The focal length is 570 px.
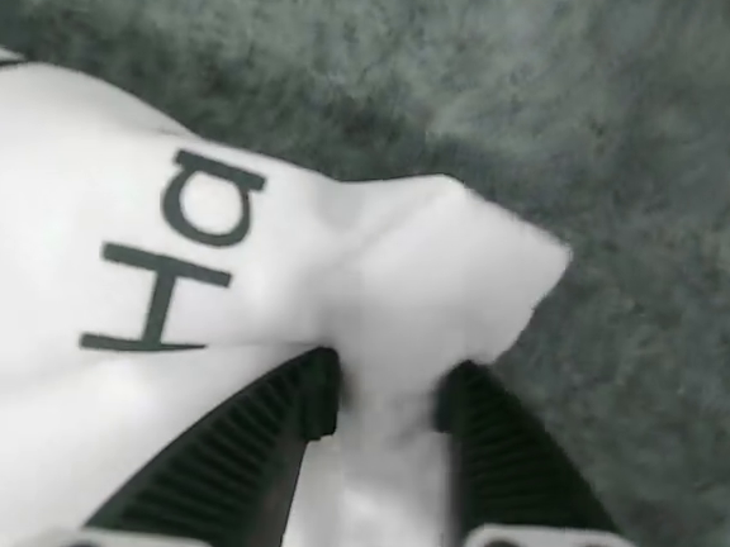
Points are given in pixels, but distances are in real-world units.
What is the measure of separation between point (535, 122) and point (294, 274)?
5.7 centimetres

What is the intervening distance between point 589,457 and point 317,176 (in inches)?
3.39

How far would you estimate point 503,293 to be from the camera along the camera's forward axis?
0.114m

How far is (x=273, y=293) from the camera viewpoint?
119 millimetres

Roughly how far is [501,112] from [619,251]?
0.124ft

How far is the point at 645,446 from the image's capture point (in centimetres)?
12.7

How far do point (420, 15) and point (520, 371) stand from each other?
0.243 feet

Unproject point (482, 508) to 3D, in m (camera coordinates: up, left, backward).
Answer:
(-0.035, -0.017, -0.084)

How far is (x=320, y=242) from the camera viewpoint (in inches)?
4.56

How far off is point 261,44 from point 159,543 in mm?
83

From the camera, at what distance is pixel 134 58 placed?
4.09 inches

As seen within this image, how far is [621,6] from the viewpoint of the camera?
106 mm

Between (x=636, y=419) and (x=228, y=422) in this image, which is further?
(x=636, y=419)

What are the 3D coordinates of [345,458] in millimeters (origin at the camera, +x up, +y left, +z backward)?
(-40, 4, -123)

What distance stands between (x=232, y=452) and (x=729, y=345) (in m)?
0.105

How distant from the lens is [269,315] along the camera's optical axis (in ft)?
0.389

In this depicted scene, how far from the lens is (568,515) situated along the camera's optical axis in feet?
0.270

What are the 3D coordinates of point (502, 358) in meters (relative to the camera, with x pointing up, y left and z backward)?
(-0.018, -0.029, -0.119)

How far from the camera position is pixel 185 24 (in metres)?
0.103
